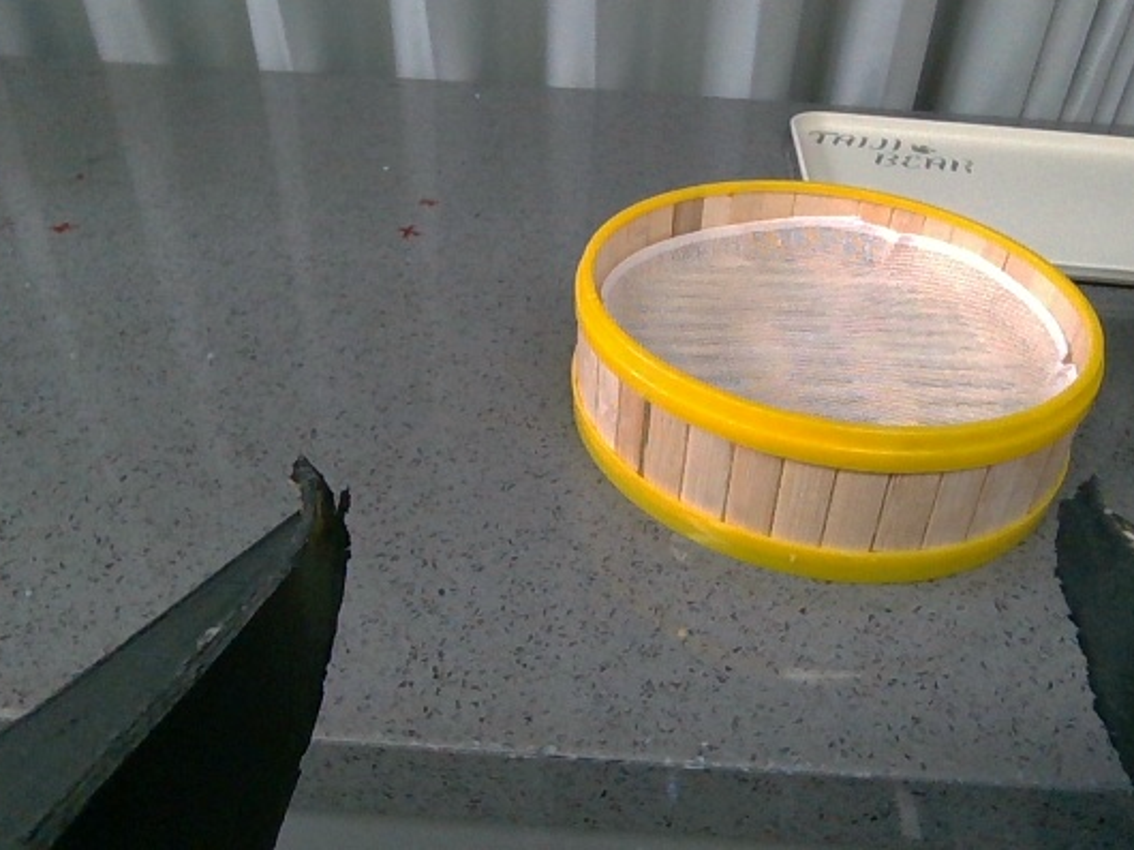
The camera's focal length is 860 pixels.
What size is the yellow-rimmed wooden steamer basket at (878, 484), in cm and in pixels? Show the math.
Real span ≈ 18.1 cm
Edges: (579, 321), (1070, 438)
Apparent span = √((1070 - 579)² + (438 - 321)²) = 505 px
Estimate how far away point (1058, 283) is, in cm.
37.1
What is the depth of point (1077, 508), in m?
0.097
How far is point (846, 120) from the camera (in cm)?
74.5
